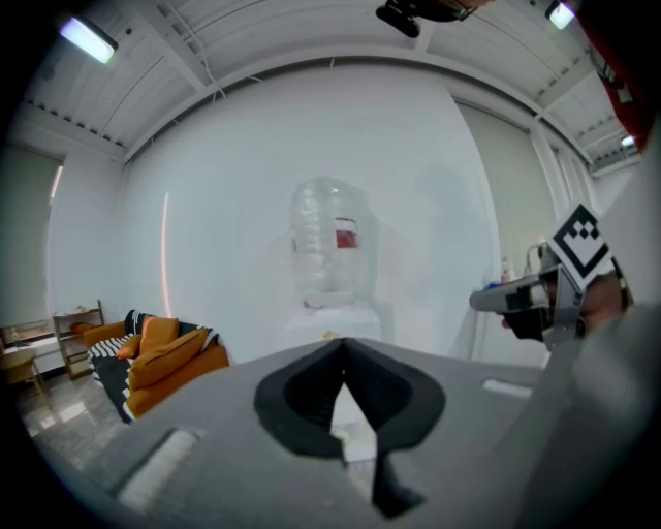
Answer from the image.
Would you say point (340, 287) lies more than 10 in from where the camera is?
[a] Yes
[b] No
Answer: a
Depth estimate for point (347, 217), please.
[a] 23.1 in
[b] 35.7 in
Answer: a
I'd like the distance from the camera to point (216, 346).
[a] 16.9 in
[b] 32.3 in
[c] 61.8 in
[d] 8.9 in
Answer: b
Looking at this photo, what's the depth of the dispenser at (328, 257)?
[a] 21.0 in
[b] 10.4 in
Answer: a
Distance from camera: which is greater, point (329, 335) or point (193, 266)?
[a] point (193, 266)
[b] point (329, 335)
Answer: a
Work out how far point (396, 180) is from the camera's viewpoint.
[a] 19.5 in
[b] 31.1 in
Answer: b
